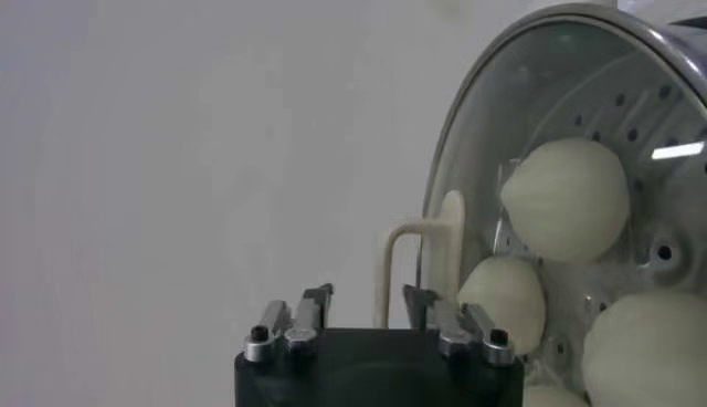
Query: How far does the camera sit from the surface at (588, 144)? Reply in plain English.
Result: The camera is separated from the surface at (588, 144) by 8.3 inches.
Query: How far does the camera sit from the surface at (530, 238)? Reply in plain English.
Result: The camera is separated from the surface at (530, 238) by 8.7 inches.
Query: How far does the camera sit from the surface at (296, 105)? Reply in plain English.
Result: The camera is separated from the surface at (296, 105) by 21.4 inches.
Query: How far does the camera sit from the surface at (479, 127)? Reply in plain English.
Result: The camera is separated from the surface at (479, 127) by 11.0 inches.
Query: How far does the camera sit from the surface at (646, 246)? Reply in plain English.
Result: The camera is separated from the surface at (646, 246) by 7.1 inches.
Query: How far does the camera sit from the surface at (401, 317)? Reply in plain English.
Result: The camera is separated from the surface at (401, 317) by 21.9 inches.
